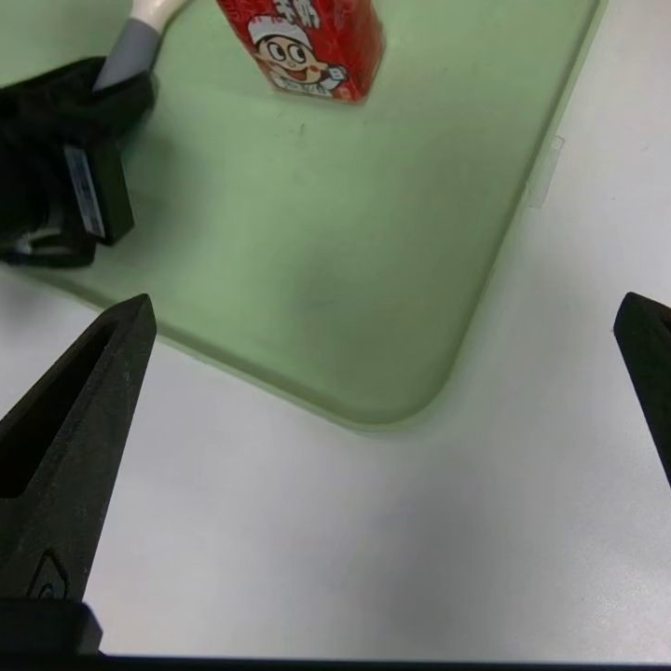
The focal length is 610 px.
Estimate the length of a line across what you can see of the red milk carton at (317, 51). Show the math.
Real span: about 5.8 cm
Edge pixels: (249, 51), (382, 51)
Apparent span = 382 - 249 = 133 px
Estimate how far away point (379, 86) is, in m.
0.27
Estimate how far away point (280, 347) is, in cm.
27.1
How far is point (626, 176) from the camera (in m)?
0.24
